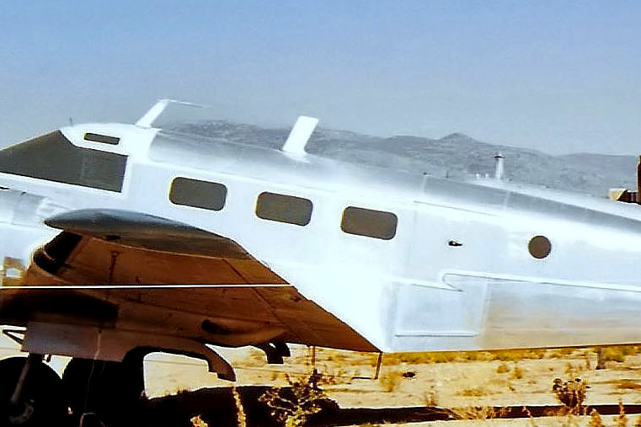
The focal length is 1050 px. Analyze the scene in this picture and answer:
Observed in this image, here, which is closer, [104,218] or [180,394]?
[104,218]

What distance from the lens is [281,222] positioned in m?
9.96

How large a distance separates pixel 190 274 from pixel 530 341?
3.34 metres

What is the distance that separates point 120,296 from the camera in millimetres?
10149

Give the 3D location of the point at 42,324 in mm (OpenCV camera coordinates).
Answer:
(-2510, 1018, 9935)

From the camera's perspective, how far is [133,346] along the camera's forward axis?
10.2 metres

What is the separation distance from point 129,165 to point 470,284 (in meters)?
3.41

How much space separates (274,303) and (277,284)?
678 mm

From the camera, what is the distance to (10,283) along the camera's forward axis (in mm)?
9794

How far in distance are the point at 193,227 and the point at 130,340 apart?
2.49m

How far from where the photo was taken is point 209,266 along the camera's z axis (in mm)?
9234

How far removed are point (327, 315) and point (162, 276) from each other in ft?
5.06

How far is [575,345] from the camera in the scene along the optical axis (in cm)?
1023

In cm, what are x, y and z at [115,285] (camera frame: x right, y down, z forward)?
(-185, 66, 989)

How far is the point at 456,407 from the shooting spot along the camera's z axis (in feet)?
41.9

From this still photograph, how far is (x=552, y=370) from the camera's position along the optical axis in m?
16.6

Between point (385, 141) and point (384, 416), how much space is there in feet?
10.7

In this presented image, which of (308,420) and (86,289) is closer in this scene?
(86,289)

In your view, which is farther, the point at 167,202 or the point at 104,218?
the point at 167,202

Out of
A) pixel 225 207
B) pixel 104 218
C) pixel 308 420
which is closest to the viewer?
pixel 104 218

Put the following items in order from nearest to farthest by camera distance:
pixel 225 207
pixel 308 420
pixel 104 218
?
pixel 104 218
pixel 225 207
pixel 308 420

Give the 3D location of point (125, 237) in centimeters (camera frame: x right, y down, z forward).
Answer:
(-148, 19, 827)

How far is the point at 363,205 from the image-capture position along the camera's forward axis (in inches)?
395
